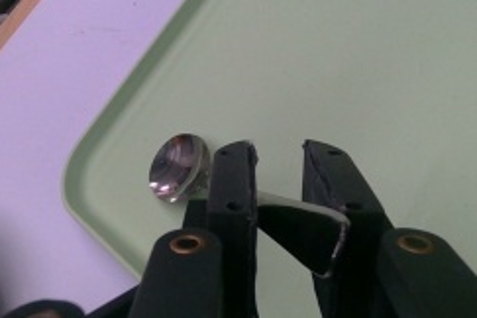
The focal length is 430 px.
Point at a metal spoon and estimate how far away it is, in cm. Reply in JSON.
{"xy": [179, 165], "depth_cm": 20.9}
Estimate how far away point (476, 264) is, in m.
0.145
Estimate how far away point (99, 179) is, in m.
0.245
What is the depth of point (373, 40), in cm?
20.4
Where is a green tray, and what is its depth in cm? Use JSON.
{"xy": [446, 65], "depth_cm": 18.1}
